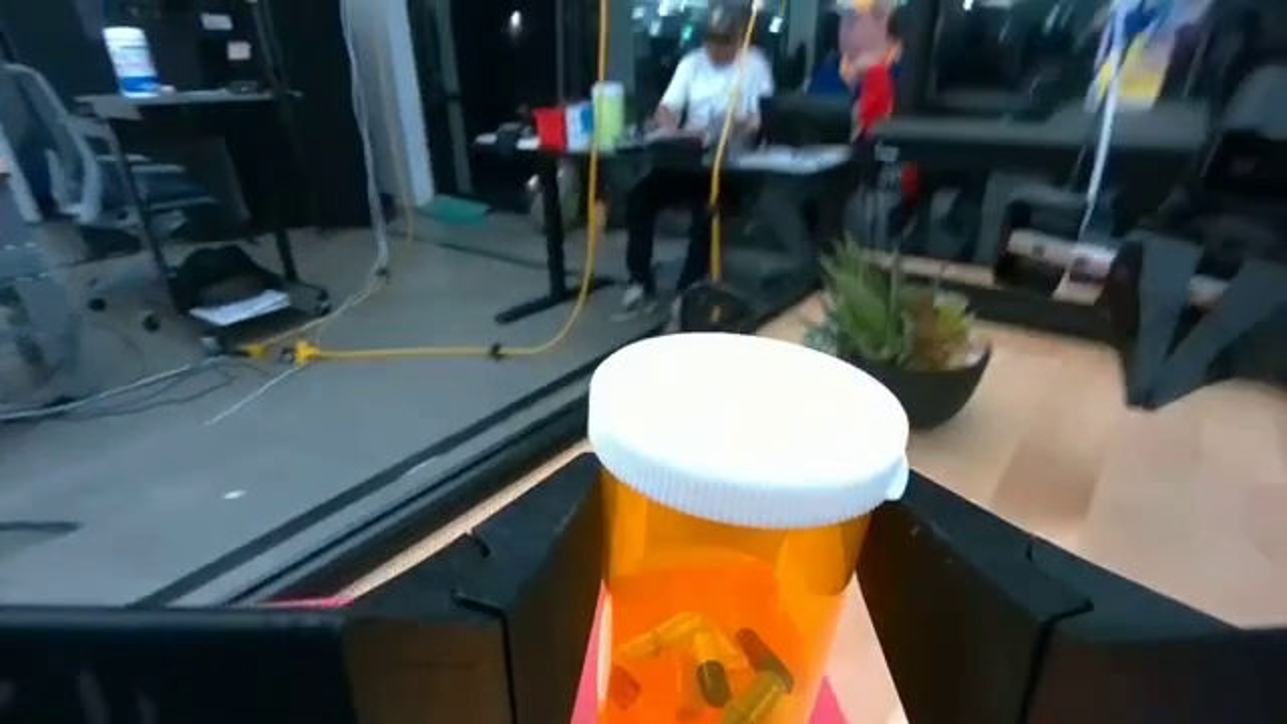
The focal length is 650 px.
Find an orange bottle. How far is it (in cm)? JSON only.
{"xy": [743, 511], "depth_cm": 7.8}
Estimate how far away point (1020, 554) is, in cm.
6.9
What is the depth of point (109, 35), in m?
2.642
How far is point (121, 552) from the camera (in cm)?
150.4
